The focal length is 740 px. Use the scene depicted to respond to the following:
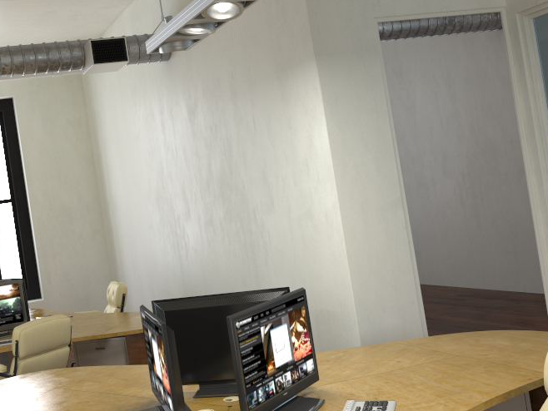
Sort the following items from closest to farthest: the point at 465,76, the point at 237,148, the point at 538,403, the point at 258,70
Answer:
the point at 538,403 → the point at 258,70 → the point at 237,148 → the point at 465,76

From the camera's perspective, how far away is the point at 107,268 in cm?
1183

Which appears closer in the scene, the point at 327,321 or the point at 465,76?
the point at 327,321

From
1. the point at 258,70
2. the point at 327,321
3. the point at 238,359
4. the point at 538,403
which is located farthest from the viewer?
the point at 258,70

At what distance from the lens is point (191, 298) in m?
4.30

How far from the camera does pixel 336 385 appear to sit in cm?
419

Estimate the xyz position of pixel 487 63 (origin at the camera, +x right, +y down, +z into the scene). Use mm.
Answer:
(2782, -1913, 10846)

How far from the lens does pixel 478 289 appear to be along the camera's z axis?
11.5 metres

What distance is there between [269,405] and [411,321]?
2.53m

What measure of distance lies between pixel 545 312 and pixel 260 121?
4.64 metres

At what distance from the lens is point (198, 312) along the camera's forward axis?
4247 mm

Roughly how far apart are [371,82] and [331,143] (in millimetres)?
590

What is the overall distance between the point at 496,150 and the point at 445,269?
7.05 ft

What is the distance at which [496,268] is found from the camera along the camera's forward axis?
37.0 feet

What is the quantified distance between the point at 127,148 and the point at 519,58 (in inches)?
209

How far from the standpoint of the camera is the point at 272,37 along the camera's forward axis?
6.19 meters

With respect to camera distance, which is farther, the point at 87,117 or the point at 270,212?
the point at 87,117

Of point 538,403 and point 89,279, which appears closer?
point 538,403

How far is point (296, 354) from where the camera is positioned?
3.94m

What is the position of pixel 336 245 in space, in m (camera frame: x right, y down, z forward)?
(0.45, 0.30, 5.82)

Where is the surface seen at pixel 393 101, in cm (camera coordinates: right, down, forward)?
(186, -167, 1265)

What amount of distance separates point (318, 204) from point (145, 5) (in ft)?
13.3

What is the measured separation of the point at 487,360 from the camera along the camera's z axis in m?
4.44
